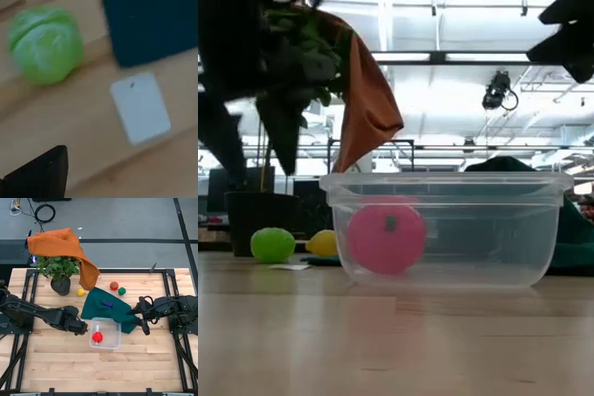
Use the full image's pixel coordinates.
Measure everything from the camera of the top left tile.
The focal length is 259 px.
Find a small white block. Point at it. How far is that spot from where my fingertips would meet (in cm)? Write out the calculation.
Where the fingertips would meet: pixel (141, 160), depth ~ 11.0 cm
Small white block: pixel (141, 107), depth ~ 19.7 cm
Forward = object depth - fingertip depth = 19.7 - 11.0 = 8.7 cm
Right of the fingertips ~ 0.8 cm
Down from the fingertips ~ -2.5 cm
Straight-line distance = sqrt(forward**2 + right**2 + down**2) = sqrt(8.7**2 + 0.8**2 + (-2.5)**2) = 9.1 cm
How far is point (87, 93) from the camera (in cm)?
19.6
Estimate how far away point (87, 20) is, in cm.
19.8
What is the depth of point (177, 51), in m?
0.197
